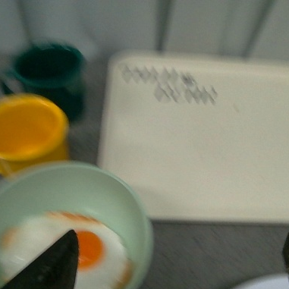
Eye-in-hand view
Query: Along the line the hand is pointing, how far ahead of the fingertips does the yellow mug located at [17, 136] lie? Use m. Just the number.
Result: 0.202
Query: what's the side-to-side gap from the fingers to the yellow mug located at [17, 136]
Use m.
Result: left 0.140
